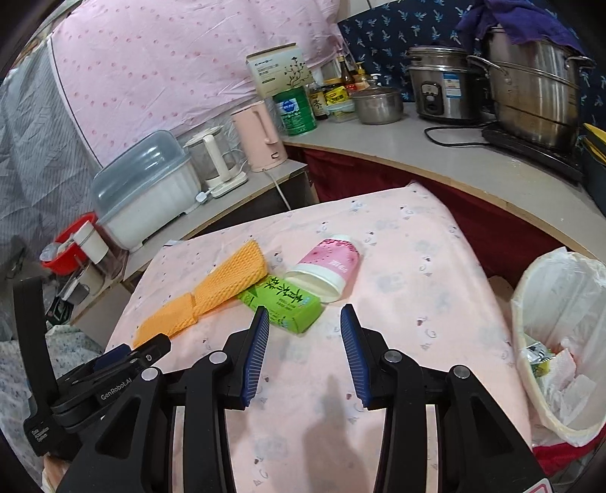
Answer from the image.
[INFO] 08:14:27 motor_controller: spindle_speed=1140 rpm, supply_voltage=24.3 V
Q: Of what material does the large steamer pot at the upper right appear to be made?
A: It appears to be made of shiny metal, such as stainless steel.
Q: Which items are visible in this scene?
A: The scene shows a cloth-covered table with an orange cloth, a green packet and a pink-and-white container, along with kettles, cooking pots, a lined bin and black grippers.
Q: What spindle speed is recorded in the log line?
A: 1140 rpm
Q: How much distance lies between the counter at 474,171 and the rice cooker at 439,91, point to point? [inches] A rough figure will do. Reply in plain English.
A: Around 14 in, point to point.
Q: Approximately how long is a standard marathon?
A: A standard marathon is approximately 42.2 kilometres long.
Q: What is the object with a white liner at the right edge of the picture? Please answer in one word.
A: Bin
